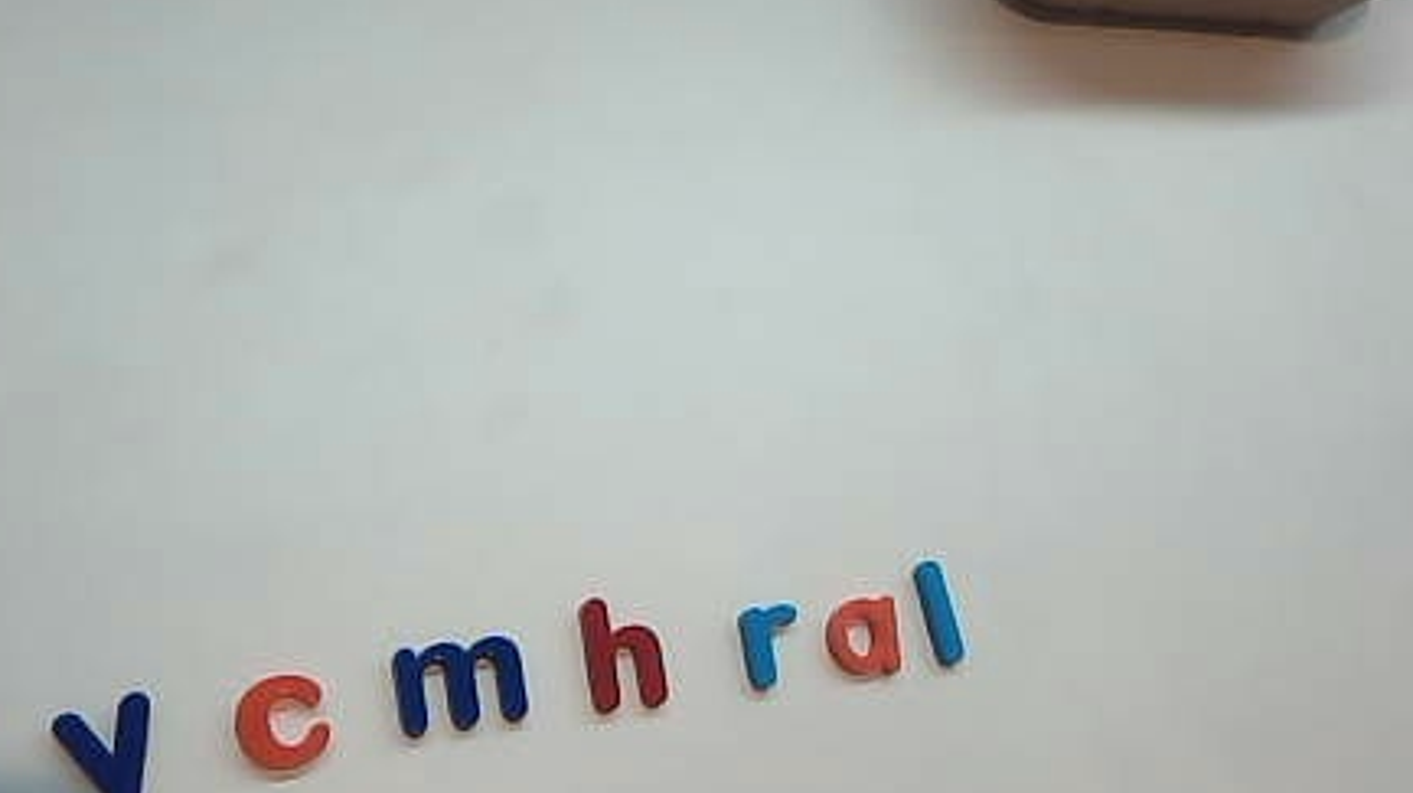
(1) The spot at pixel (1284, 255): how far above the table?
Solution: 0 millimetres
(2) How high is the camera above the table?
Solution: 396 millimetres
